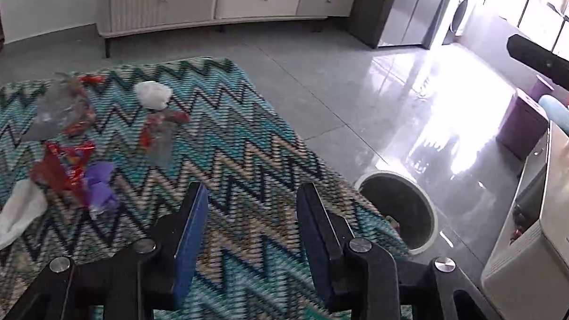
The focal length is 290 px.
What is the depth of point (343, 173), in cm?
102.2
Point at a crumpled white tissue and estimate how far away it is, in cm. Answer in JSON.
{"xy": [153, 94], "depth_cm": 39.2}
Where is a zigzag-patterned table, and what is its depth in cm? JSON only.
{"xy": [257, 147], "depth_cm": 38.5}
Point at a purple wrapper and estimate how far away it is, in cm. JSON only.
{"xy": [101, 185], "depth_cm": 25.6}
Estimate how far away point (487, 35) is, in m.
2.825
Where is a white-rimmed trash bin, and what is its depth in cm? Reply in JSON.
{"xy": [427, 204], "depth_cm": 61.9}
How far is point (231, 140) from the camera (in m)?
0.386
